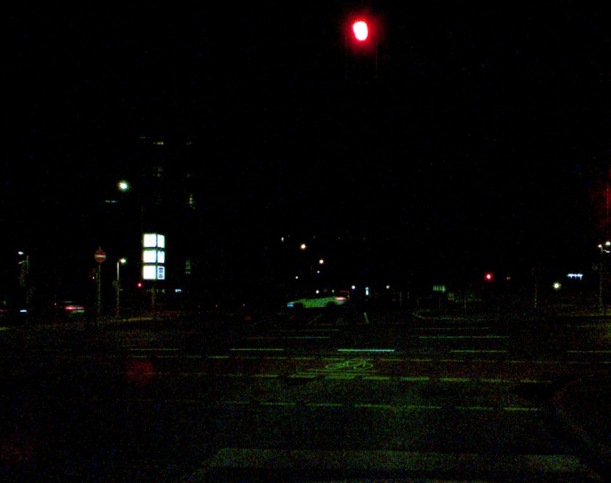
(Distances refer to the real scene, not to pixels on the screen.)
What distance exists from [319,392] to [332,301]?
32450mm

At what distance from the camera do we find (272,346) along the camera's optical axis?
1438cm

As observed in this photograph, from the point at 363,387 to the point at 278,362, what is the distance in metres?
3.44

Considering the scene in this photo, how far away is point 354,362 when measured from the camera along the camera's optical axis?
10.7 metres

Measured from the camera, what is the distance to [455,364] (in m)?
10.3

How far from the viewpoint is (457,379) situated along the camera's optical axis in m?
8.49

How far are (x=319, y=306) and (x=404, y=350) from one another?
27.2 m

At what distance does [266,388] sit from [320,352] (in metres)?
4.93

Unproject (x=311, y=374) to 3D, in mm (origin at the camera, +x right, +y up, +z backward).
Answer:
(116, -2461, -9341)

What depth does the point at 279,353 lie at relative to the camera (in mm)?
12782

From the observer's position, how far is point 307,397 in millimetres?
7442

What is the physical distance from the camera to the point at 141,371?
1031cm

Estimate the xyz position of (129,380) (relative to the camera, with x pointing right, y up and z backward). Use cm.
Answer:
(-307, -245, -928)

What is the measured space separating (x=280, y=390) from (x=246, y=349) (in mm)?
6054

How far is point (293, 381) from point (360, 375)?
1.25 m

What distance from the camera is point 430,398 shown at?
22.9ft

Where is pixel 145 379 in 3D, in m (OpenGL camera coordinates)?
(-2.81, -2.45, -9.32)

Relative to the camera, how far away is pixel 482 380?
840 cm
